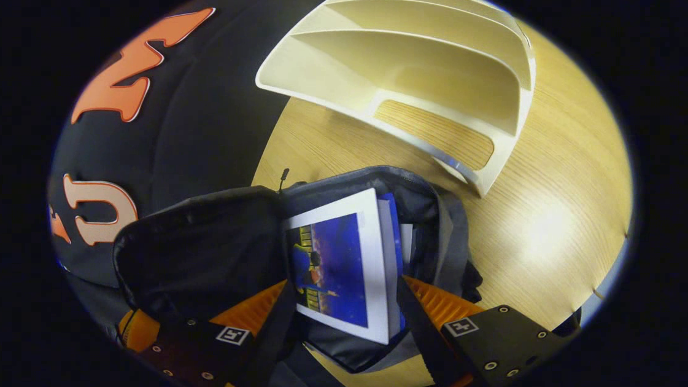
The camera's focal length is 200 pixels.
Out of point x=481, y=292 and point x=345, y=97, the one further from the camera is point x=345, y=97.
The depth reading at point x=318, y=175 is 357mm.
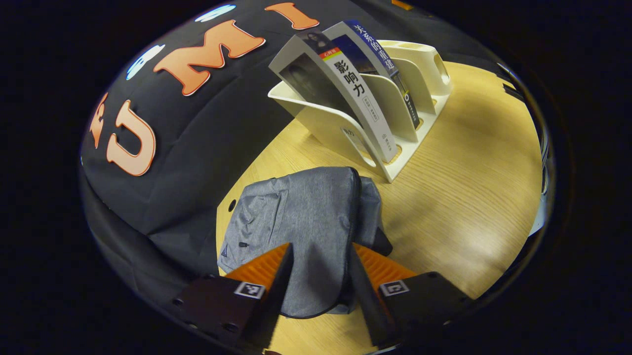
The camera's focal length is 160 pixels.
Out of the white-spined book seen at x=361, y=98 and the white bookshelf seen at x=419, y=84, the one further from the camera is the white bookshelf.
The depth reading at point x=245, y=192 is 447mm.
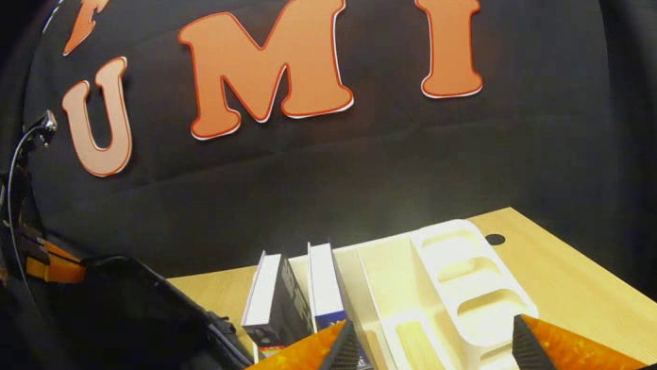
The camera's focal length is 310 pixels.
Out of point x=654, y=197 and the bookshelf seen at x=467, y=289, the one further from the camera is point x=654, y=197.
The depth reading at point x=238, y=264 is 768mm.
